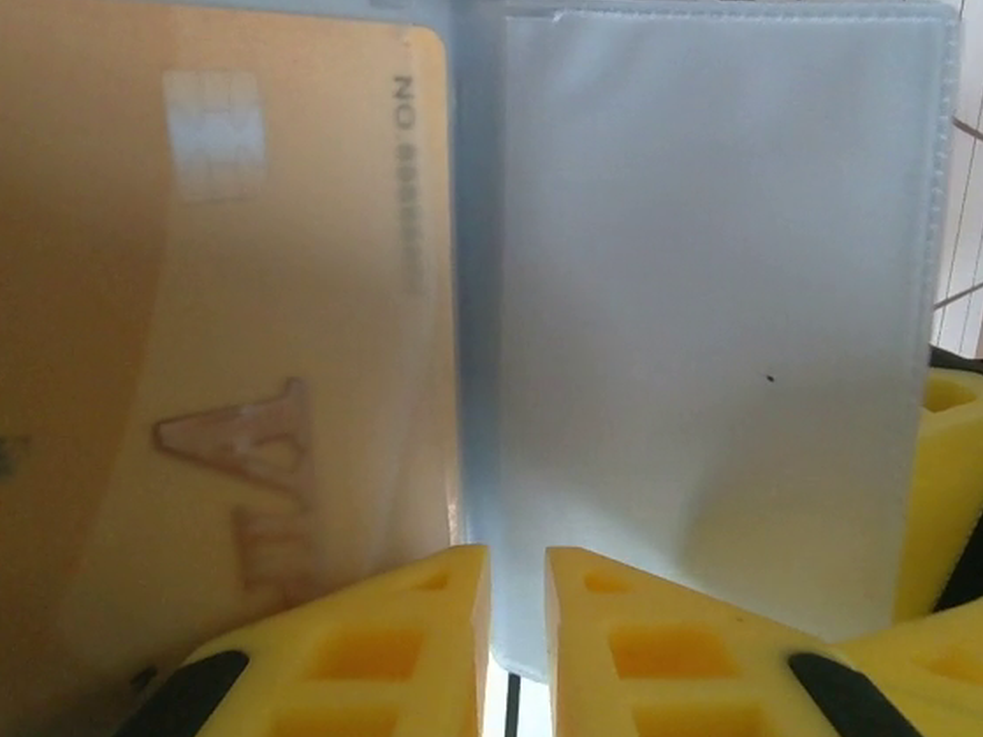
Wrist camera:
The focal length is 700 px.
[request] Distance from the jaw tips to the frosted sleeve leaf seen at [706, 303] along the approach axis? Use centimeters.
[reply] 0.7 cm.
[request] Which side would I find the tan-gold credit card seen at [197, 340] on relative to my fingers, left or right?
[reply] Left.
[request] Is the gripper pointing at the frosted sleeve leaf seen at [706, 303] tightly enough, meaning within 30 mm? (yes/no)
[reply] No.
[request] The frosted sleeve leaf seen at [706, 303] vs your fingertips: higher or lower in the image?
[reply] Higher.
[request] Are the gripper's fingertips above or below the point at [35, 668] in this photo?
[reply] Above.
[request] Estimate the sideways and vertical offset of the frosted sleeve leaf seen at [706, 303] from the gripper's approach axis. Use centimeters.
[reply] Right by 2.2 cm, up by 3.7 cm.
